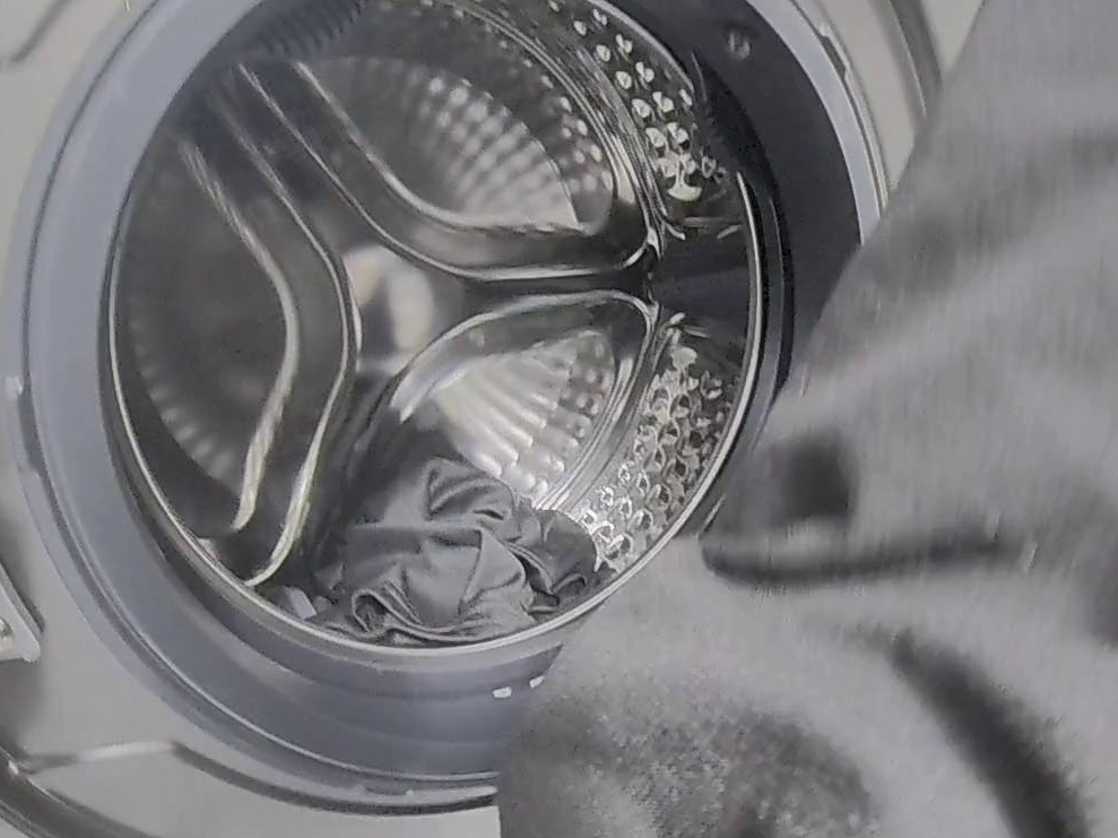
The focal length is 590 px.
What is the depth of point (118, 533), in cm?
11.9
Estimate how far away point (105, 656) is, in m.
0.124
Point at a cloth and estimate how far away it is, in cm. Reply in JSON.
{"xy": [450, 560], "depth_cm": 32.9}
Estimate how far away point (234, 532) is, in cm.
39.9
